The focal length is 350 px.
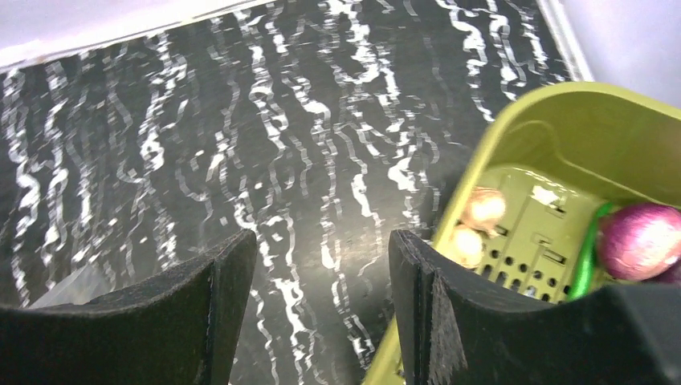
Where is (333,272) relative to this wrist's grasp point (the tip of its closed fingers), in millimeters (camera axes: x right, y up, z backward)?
(0, -70, -247)

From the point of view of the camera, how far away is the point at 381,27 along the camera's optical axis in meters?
0.458

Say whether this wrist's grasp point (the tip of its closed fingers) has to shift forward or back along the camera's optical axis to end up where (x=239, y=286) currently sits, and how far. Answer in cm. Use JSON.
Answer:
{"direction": "back", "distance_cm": 3.1}

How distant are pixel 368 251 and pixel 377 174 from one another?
0.092 metres

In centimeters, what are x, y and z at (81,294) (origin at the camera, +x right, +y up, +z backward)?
(-29.7, -11.3, -39.4)

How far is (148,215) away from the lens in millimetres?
427

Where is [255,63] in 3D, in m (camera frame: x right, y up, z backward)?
(-0.113, 0.176, -0.461)

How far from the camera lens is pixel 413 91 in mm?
436

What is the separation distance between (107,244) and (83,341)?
453mm

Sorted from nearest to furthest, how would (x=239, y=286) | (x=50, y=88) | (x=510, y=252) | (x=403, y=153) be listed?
(x=239, y=286) < (x=510, y=252) < (x=403, y=153) < (x=50, y=88)

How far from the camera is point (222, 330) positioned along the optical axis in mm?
100

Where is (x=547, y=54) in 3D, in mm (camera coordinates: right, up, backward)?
(259, 179, -433)

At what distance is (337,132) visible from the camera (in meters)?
0.432

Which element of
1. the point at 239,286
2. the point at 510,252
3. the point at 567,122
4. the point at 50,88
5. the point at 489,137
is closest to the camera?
the point at 239,286

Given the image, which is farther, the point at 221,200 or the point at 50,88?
the point at 50,88

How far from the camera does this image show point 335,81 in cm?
44.7

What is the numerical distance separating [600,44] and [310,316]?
1.589 ft

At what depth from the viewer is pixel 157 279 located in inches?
3.40

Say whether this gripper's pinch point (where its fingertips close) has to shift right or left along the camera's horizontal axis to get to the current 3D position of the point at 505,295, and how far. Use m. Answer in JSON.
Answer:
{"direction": "right", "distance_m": 0.044}

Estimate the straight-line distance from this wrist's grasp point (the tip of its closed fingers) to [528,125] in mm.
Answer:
230

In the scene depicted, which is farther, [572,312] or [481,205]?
[481,205]

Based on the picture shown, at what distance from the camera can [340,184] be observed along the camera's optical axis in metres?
0.418

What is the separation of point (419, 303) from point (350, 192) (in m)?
0.325

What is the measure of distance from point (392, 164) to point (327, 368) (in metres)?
0.241

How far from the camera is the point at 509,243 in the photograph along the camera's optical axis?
367mm

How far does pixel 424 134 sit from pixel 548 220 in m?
0.167
